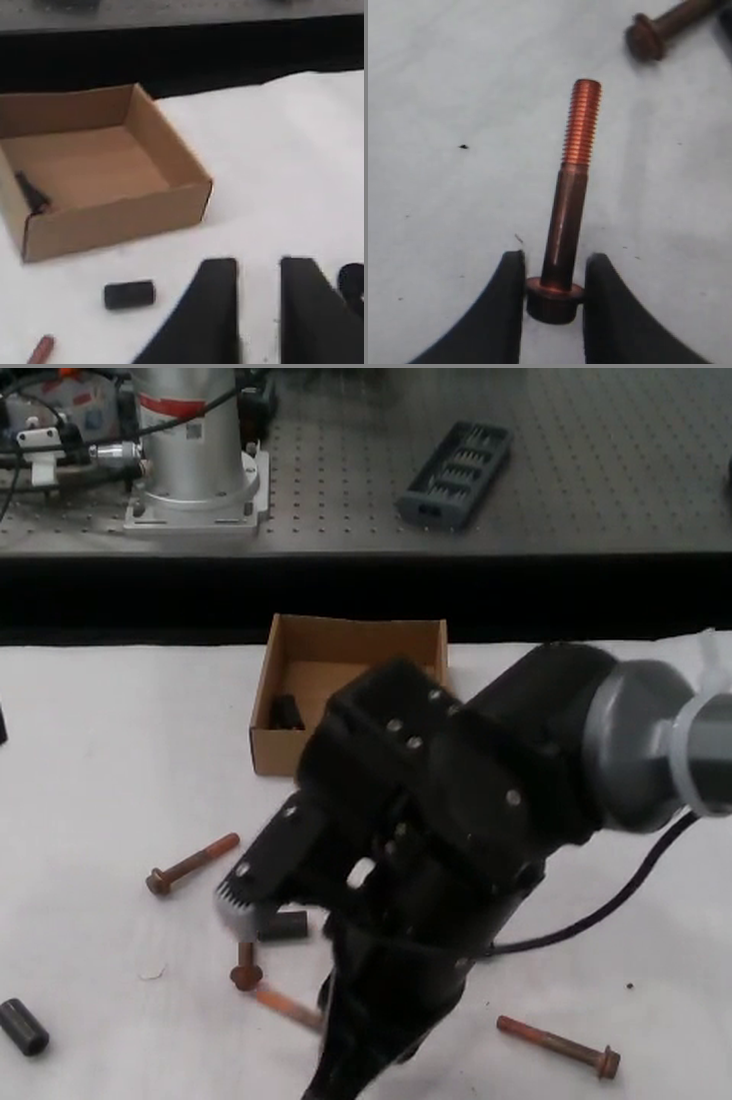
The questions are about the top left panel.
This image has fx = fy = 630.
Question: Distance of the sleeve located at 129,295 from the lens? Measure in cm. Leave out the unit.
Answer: 45.4

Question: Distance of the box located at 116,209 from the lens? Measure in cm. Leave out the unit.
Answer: 48.1

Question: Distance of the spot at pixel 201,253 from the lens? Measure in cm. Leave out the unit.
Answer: 51.8

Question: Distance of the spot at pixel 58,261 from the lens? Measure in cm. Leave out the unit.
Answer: 48.4

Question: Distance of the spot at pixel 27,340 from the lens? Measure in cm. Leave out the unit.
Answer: 42.9

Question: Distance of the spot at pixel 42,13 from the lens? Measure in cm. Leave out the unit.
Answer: 66.3

